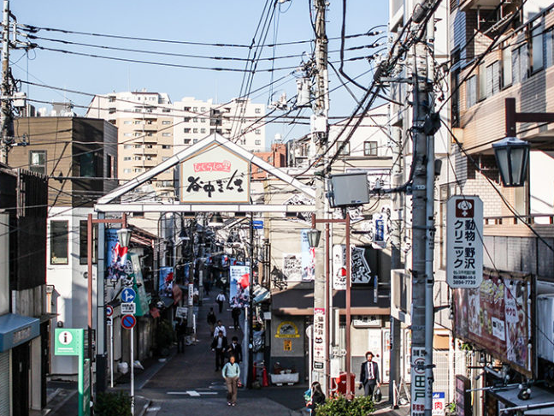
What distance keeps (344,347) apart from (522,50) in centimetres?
1695

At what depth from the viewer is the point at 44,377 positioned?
2536cm

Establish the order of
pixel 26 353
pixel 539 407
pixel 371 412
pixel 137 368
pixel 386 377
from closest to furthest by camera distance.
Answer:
1. pixel 539 407
2. pixel 371 412
3. pixel 26 353
4. pixel 386 377
5. pixel 137 368

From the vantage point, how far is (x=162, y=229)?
2171 inches

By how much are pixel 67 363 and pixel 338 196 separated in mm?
19846

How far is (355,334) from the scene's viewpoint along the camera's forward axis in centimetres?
3145

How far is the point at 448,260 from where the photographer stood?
13.5 m

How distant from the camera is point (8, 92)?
2919 cm

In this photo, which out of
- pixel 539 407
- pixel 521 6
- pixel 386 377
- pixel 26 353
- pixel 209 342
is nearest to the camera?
pixel 539 407

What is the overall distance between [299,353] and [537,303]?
68.0 ft

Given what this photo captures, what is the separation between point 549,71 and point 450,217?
3.54 meters

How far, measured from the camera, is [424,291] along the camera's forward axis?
12.5m

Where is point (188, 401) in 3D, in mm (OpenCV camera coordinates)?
(-3061, 6719, 27948)

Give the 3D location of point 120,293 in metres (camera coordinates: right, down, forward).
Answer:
(-7.04, 3.82, 36.11)

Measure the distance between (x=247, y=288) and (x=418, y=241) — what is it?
2104 centimetres

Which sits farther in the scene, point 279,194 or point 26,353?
point 279,194

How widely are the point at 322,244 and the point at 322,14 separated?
22.8 feet

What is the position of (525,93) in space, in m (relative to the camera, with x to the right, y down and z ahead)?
(4.78, -2.20, 16.24)

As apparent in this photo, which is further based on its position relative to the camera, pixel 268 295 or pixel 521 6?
pixel 268 295

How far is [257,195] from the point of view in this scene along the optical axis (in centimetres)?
3927

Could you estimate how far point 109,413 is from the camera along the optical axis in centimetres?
1904

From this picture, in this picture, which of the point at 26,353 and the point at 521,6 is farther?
the point at 26,353

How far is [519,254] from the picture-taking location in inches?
629
